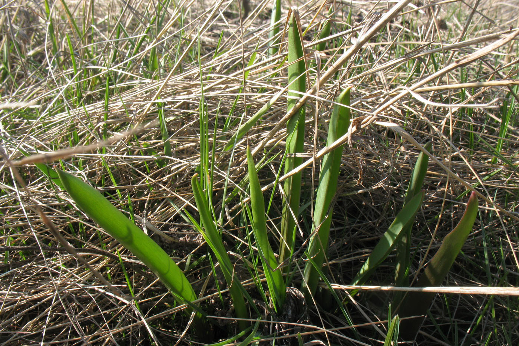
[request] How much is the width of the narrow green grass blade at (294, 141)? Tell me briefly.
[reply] Looks like 0.5 inches.
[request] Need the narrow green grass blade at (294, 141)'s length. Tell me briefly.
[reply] Approximately 7.0 inches.
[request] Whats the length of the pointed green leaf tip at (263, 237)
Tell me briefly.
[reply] Estimated 4.4 inches.
